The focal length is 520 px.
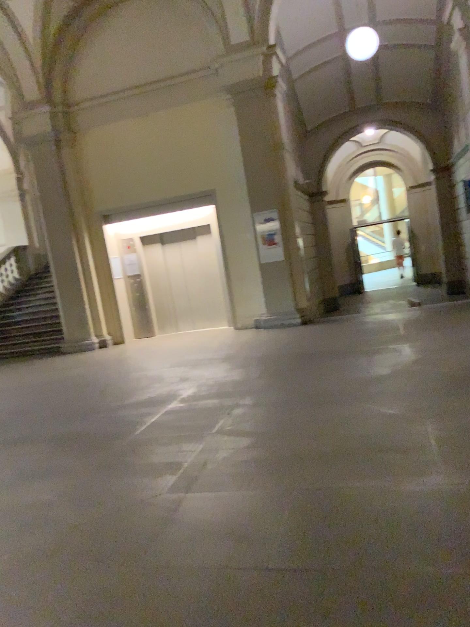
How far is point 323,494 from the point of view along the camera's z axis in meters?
2.75

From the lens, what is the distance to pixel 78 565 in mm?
2447

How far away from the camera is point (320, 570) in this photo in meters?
2.13

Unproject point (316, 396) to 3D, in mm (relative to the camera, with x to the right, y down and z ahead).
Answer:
(708, 755, 4602)

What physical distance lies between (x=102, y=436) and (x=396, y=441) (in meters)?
2.42

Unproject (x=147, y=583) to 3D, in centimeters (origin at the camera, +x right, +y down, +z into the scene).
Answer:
(-38, 117, 223)

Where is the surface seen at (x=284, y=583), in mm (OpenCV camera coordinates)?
(193, 1091, 2088)

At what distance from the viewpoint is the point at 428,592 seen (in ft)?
6.27

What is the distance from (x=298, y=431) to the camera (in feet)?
12.5

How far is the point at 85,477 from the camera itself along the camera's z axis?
3.53 m

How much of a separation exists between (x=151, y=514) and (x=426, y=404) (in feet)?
7.24

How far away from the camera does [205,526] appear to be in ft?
8.59

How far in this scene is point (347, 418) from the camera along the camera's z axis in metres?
3.90

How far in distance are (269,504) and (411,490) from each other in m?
0.74

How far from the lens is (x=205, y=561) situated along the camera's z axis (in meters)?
2.32

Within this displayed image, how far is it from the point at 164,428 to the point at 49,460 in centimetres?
93
